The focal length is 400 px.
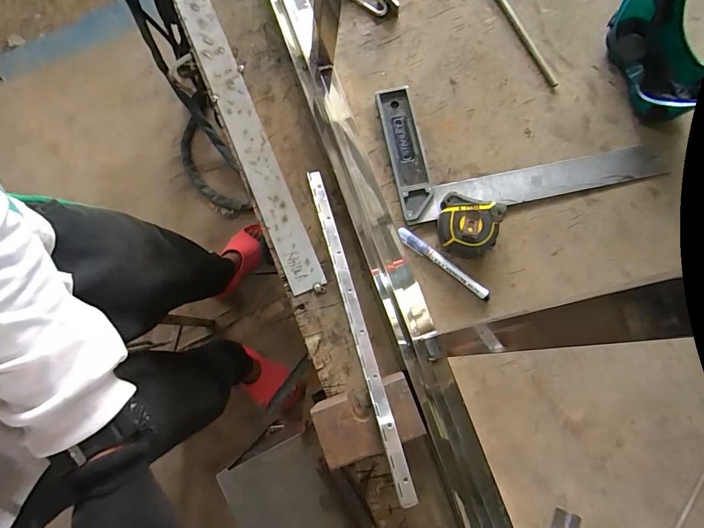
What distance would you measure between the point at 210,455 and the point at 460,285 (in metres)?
0.994

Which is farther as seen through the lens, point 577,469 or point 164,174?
point 164,174

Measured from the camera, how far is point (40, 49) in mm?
1495

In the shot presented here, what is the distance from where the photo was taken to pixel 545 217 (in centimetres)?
52.0

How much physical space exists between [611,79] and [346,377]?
539 millimetres

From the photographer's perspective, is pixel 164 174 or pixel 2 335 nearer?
pixel 2 335

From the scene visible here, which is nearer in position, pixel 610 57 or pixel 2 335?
pixel 2 335

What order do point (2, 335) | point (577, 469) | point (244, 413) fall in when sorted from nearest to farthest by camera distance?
point (2, 335) → point (577, 469) → point (244, 413)

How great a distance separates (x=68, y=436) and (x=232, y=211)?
1.091m

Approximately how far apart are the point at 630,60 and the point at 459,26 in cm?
23.9

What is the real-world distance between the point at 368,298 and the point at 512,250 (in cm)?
19.2

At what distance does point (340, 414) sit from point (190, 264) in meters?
0.427

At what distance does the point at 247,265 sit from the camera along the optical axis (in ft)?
3.979

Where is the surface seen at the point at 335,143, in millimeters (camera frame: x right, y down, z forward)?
(-22, -161, 535)

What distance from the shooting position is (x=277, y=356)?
1226 mm

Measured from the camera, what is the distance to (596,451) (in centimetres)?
46.1

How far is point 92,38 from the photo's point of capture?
1.464 meters

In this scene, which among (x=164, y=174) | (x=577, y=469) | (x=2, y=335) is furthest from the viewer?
(x=164, y=174)

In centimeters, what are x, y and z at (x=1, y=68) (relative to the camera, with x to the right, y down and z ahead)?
(-127.4, -71.1, 146.6)

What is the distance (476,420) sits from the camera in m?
0.468

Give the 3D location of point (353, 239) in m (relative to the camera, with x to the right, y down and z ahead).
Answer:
(0.002, -0.031, 0.521)

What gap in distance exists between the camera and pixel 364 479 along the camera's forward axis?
465 mm

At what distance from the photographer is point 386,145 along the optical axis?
540mm
